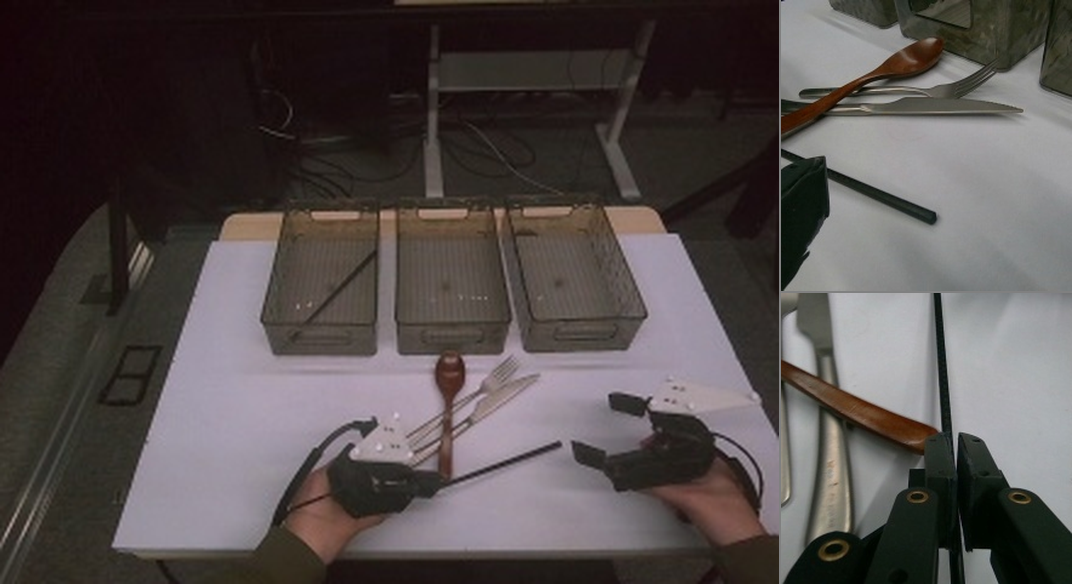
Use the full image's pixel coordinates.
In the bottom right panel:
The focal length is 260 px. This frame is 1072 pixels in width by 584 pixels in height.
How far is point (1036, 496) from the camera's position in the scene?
0.070m

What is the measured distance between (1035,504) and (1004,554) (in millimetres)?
15

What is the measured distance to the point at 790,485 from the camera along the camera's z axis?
0.114 m

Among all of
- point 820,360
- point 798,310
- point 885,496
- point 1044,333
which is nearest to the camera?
point 885,496

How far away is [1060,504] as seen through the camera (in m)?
0.131

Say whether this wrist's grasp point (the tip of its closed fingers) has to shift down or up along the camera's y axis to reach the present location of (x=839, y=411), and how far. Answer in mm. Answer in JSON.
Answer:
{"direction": "up", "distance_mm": 21}

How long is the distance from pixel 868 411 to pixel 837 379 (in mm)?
38

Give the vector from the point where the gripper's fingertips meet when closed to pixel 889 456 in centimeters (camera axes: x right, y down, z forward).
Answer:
(-2.9, 0.1, 1.7)

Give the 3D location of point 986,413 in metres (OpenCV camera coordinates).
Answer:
(0.036, -0.015, 0.155)

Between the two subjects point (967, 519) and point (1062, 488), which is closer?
point (967, 519)

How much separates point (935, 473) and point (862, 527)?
0.170 ft

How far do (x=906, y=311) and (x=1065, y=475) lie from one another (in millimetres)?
158

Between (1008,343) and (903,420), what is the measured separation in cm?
12.0

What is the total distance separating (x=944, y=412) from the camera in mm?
143

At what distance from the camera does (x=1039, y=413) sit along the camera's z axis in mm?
162

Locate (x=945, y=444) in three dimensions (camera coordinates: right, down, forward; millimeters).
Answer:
(7, 2, 95)

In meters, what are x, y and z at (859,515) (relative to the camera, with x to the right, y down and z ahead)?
(-0.029, 0.033, 0.113)

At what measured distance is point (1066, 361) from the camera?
7.66 inches

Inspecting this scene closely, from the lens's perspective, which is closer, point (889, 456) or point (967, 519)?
point (967, 519)

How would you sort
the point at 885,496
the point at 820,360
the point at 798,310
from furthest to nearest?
1. the point at 798,310
2. the point at 820,360
3. the point at 885,496

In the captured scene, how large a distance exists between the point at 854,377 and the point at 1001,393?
9.1 centimetres

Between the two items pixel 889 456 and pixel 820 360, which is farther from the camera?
pixel 820 360

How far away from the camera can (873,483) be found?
0.398ft

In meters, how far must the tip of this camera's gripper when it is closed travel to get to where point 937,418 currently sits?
0.039

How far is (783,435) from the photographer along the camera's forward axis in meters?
0.125

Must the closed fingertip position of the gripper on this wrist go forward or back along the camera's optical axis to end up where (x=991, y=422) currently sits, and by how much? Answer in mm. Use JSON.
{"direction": "forward", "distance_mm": 39}

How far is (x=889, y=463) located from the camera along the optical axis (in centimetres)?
12.8
